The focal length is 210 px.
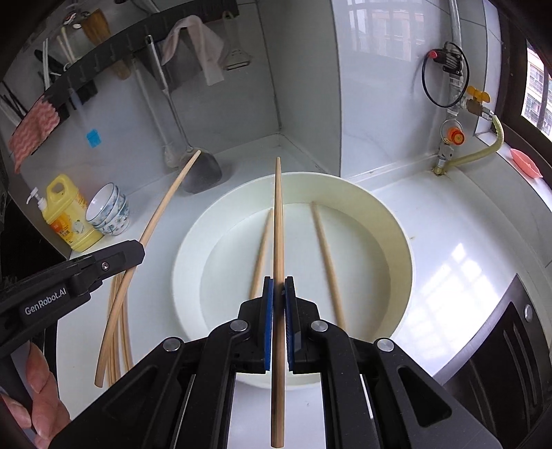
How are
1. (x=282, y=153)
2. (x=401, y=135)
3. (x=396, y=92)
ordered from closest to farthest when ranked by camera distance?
1. (x=396, y=92)
2. (x=401, y=135)
3. (x=282, y=153)

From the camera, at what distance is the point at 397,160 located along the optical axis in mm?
366

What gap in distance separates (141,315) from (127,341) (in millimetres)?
58

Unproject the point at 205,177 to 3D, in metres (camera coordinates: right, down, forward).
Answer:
(-0.158, -0.128, 0.442)

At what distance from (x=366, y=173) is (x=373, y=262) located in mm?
180

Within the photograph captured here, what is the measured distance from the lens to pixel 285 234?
1.048 ft

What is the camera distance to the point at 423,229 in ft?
1.015

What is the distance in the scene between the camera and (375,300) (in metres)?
0.236

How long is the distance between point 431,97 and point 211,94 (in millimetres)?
454

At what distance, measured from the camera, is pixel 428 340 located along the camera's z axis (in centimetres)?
20.4

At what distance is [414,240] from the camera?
301mm

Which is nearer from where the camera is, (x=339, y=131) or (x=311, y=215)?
(x=339, y=131)

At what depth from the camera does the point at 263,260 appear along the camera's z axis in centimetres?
29.5

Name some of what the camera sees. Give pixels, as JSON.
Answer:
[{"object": "yellow detergent bottle", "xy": [67, 214]}]

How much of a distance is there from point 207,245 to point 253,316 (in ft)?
0.801

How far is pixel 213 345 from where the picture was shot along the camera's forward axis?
0.066m

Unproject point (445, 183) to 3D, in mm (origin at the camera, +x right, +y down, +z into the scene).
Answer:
(392, -120, 369)

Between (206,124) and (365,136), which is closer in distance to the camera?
(365,136)
